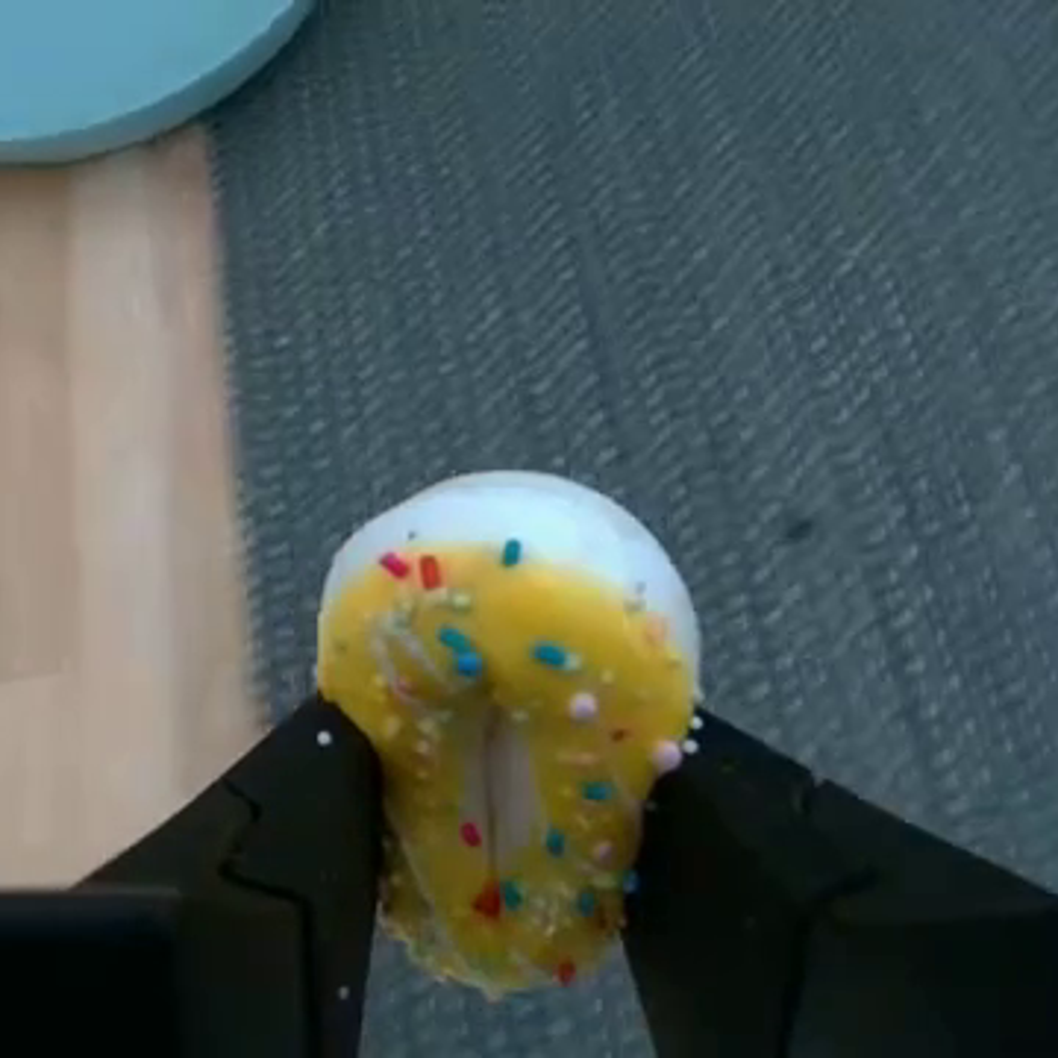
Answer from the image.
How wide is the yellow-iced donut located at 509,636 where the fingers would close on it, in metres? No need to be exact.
0.03m or so.
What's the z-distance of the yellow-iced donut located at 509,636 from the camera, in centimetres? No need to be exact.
Around 7cm.
